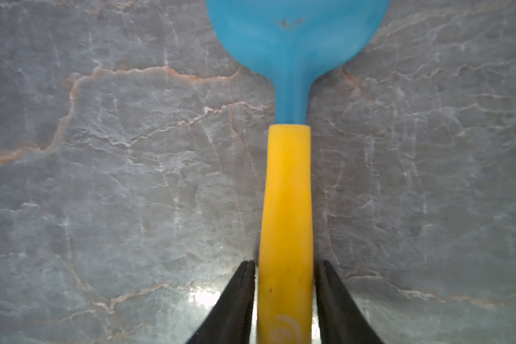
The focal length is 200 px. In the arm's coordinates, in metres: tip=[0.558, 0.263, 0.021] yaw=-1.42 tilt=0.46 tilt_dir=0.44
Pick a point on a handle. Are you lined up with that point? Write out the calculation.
Handle: pixel (286, 236)
Spot straight below the gripper: (284, 274)
Offset right in the picture ≈ 0.004 m
Offset up in the picture ≈ 0.025 m
Picture right, in the arm's axes = (cos(yaw), sin(yaw)) = (cos(-1.42), sin(-1.42)) = (0.150, -0.989)
Picture up, in the arm's axes = (-sin(yaw), cos(yaw)) = (0.989, 0.150)
Move = offset right * picture right + offset up * picture up = 0.004 * (0.150, -0.989) + 0.025 * (0.989, 0.150) = (0.025, 0.000) m
Goal = tip + move = (0.558, 0.263) + (0.025, 0.000) = (0.583, 0.263) m
Distance to move = sqrt(0.025^2 + 0.000^2) = 0.025 m
Lined up (within 0.02 m)? 0.025 >= 0.02, so no
